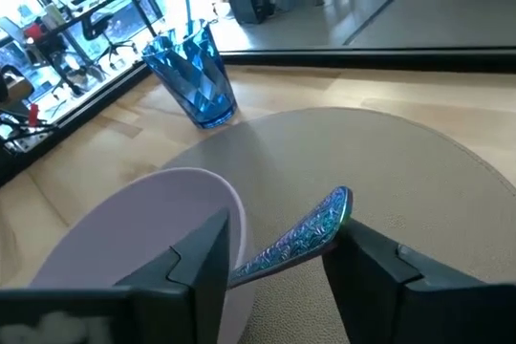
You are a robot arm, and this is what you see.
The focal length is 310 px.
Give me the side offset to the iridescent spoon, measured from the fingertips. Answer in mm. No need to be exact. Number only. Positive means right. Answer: +5
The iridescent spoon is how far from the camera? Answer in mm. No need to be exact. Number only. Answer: 87
